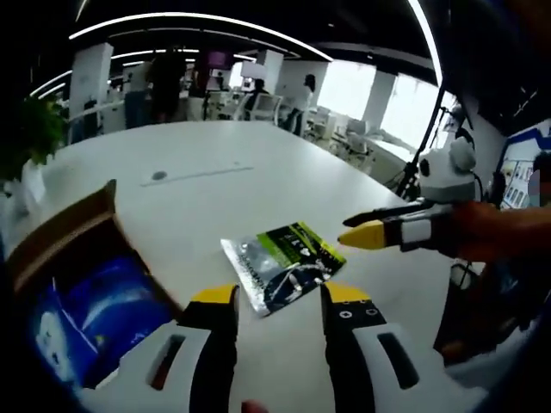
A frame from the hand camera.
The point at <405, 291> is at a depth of 23 centimetres.
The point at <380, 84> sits 357 centimetres from the camera.
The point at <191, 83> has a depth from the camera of 200 centimetres.
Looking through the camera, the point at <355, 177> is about 60 centimetres away.
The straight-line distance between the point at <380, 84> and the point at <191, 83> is 455 centimetres.
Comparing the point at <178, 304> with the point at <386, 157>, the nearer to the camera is the point at <178, 304>.
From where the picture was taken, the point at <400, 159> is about 164 centimetres away.
